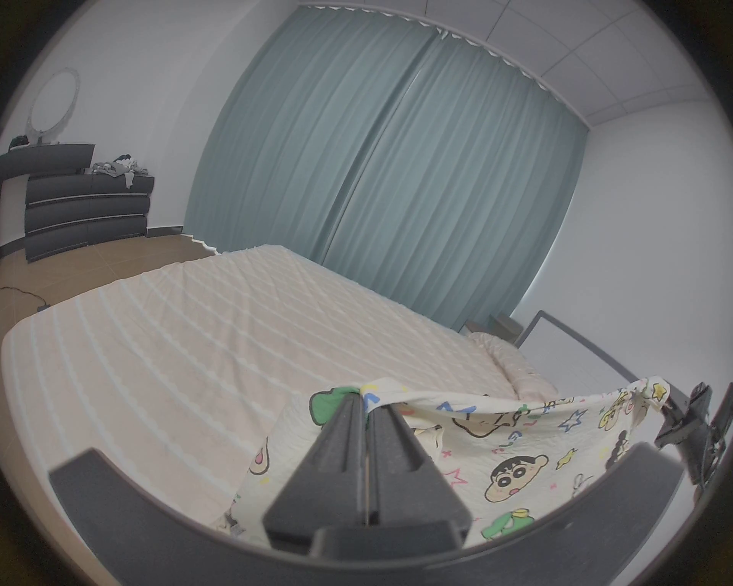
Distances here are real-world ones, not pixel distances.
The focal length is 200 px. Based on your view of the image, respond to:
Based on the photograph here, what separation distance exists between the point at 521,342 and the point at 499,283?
0.530m

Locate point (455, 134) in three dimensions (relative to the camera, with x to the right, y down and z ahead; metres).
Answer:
(0.680, -1.205, 1.170)

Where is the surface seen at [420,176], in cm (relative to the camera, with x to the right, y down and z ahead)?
(40.0, -85.6, 129.8)

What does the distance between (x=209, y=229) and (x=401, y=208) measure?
1.766m

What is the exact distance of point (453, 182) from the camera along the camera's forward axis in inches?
50.60

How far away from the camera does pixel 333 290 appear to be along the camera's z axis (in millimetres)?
995

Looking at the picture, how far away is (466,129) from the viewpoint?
1146mm

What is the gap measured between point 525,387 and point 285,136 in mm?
2299

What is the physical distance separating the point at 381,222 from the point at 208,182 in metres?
1.682

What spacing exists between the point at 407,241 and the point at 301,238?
0.820 m

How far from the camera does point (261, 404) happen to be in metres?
0.318

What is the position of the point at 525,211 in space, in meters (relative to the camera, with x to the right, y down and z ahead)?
(1.327, -0.680, 1.293)

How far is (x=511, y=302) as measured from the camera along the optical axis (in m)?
1.572

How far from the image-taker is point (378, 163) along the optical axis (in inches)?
51.03

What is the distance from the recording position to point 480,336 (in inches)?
50.28

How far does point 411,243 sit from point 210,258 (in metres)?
1.267

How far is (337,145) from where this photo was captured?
4.170 ft

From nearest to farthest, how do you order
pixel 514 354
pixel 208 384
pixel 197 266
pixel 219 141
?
pixel 208 384 → pixel 197 266 → pixel 514 354 → pixel 219 141

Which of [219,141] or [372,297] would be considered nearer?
[372,297]

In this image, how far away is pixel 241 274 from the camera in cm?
70.9

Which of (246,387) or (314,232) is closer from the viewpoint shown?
(246,387)

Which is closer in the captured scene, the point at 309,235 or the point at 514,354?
the point at 514,354

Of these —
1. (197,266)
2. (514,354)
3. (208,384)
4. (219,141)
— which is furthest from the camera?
(219,141)
